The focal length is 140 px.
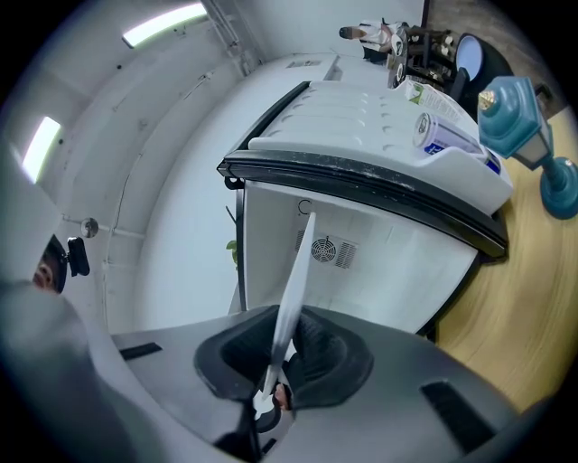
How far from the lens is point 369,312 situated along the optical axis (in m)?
0.404

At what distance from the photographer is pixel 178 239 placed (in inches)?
40.02

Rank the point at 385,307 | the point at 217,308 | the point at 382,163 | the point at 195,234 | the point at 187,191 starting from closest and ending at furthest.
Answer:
the point at 382,163, the point at 385,307, the point at 217,308, the point at 195,234, the point at 187,191

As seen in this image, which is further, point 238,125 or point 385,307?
point 238,125

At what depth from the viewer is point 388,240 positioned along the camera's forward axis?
332 mm

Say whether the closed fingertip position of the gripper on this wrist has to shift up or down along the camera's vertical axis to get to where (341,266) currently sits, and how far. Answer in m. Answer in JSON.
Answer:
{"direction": "down", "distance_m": 0.044}

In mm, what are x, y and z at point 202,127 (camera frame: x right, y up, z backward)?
(-1160, 1449, -1342)

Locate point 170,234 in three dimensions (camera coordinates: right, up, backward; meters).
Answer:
(-1.156, 0.019, -1.067)

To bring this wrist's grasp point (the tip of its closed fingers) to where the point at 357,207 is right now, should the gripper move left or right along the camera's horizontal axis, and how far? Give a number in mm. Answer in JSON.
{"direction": "right", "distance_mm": 99}

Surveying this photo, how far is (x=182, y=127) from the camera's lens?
122.4cm

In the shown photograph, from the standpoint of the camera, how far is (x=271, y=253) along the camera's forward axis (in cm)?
38.7

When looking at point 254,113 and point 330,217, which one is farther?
point 254,113

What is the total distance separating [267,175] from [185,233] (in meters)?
1.203

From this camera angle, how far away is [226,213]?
3.015ft

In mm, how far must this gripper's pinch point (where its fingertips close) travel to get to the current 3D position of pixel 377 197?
136

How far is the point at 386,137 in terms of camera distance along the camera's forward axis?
5.73 inches

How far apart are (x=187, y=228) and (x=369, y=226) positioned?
4.216 ft

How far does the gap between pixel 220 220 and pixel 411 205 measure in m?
1.027

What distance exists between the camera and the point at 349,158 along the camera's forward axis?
0.127 m

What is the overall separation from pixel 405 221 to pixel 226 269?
2.993ft

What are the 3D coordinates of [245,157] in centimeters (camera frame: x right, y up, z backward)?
(-6.1, 10.8, -16.6)

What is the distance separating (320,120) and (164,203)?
1.793 metres

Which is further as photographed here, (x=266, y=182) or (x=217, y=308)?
(x=217, y=308)

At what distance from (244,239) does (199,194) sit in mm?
1110

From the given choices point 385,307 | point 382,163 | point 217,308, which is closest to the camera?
point 382,163

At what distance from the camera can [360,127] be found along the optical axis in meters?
0.162

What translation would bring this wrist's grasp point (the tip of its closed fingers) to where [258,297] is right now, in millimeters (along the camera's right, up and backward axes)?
(-89, -135, -291)
